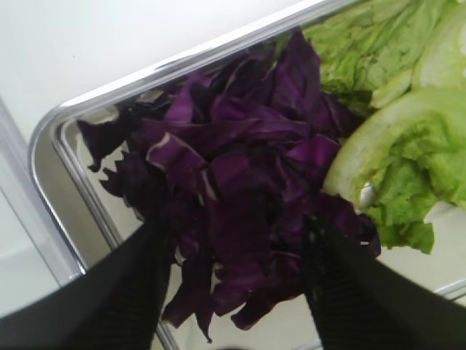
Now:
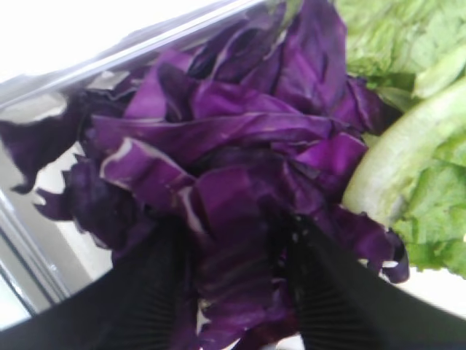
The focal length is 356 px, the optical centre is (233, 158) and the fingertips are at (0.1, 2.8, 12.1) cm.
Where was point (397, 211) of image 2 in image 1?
[370, 200]
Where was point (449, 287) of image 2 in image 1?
[414, 262]
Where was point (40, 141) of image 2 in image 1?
[103, 137]
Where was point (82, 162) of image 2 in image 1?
[131, 154]
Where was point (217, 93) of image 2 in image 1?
[228, 104]
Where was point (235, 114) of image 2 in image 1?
[241, 119]
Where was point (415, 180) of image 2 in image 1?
[381, 174]
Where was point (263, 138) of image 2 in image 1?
[261, 138]
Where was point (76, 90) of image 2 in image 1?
[128, 103]
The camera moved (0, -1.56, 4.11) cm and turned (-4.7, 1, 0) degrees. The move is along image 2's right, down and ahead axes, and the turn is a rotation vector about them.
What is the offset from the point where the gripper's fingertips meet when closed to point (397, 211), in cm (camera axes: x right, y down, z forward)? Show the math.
Same point in image 1: (370, 200)
Lens distortion: small
Without the rotation = (370, 200) rotated by (4.7, -1, 0) degrees = (362, 170)
Shift in y = 170 - 211 = -41 px
Pixels from centre = 170 - 158 = 12 px
Depth = (focal length * move down - pixels from centre * move ahead) / shift = (356 * (-1.56) - 12 * 4.11) / (-41) = (-555.36 - 49.32) / (-41) = -604.68 / (-41) = 14.7 cm
Right of the camera = (x - centre x) * depth / focal length = (397 - 233) * 14.7 / 356 = 6.8 cm
Down from the camera = (y - centre y) * depth / focal length = (211 - 158) * 14.7 / 356 = 2.2 cm
From the fingertips = (right, down, depth) - fingertips = (6.8, 2.2, 14.7) - (0.1, 2.8, 12.1) = (6.7, -0.6, 2.6) cm
Between the fingers? no
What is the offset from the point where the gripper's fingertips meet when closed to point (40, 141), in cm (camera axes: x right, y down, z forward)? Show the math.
Same point in image 1: (103, 137)
Lens distortion: small
Without the rotation = (103, 137) rotated by (4.7, -1, 0) degrees = (95, 107)
Shift in x = 95 - 40 = 55 px
Pixels from centre = 95 - 233 = -138 px
Depth = (focal length * move right - pixels from centre * move ahead) / shift = (356 * 0 - (-138) * 4.11) / 55 = (0 - (-567.18)) / 55 = 567.18 / 55 = 10.3 cm
Right of the camera = (x - centre x) * depth / focal length = (40 - 233) * 10.3 / 356 = -5.6 cm
Down from the camera = (y - centre y) * depth / focal length = (141 - 158) * 10.3 / 356 = -0.5 cm
From the fingertips = (right, down, depth) - fingertips = (-5.6, -0.5, 10.3) - (0.1, 2.8, 12.1) = (-5.7, -3.3, -1.8) cm
Between the fingers? no
